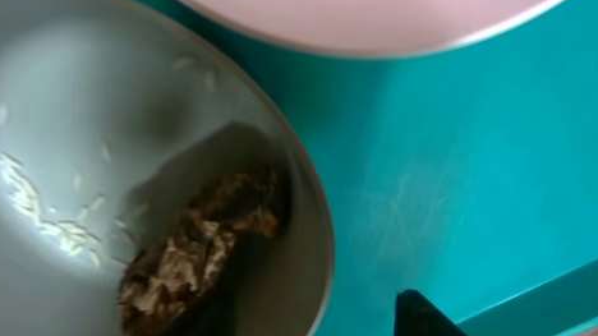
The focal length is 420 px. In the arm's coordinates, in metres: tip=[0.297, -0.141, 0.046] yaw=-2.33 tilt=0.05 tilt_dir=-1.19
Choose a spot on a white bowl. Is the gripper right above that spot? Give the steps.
White bowl: at (47, 147)
Spot straight below the gripper: (312, 287)
Offset right in the image: about -0.079 m
Offset up in the image: about 0.022 m
Image right, in the arm's axes = (cos(yaw), sin(yaw)) = (cos(-2.33), sin(-2.33)) = (-0.688, -0.725)
Image up, in the arm's axes = (-sin(yaw), cos(yaw)) = (0.725, -0.688)
Move = offset right * image right + offset up * image up = -0.079 * (-0.688, -0.725) + 0.022 * (0.725, -0.688) = (0.070, 0.042) m
New position = tip + move = (0.297, -0.141) + (0.070, 0.042) = (0.367, -0.099) m
Length of the move = sqrt(0.070^2 + 0.042^2) = 0.082 m
Lined up (within 0.02 m)? 0.082 >= 0.02, so no
